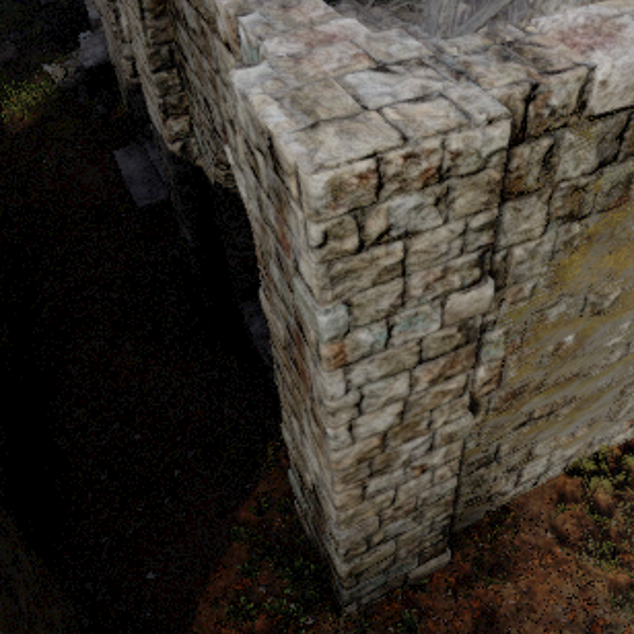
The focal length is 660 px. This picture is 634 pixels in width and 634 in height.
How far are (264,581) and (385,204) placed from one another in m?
5.90

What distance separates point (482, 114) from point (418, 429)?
9.51ft

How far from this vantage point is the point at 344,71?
13.2 ft

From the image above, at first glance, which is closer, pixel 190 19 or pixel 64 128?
pixel 190 19

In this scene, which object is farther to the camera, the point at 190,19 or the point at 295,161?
the point at 190,19

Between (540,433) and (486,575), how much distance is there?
1.83m

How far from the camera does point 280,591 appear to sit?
26.7 feet

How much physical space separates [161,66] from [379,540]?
5.82 metres

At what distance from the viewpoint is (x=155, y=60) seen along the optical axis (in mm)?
7584

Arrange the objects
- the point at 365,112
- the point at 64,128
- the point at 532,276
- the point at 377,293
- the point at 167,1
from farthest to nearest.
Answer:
the point at 64,128 → the point at 167,1 → the point at 532,276 → the point at 377,293 → the point at 365,112

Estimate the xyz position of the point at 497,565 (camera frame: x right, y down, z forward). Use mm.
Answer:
(2107, 2796, 8067)

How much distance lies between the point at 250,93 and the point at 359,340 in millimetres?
1769

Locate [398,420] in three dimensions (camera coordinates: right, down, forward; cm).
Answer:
(66, 79, 542)

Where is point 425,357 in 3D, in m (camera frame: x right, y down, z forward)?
(0.81, 0.26, 4.96)

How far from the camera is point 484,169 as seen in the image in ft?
12.6

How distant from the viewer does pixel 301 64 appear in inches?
161

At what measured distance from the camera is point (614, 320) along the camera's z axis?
642 cm

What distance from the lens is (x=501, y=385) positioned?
6.40 metres

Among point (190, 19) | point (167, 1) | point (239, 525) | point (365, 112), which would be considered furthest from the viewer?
point (239, 525)

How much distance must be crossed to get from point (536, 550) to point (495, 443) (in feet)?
5.88

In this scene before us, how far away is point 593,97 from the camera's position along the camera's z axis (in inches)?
165

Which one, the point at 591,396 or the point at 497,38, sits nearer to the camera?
the point at 497,38

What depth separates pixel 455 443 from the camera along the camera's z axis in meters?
6.15
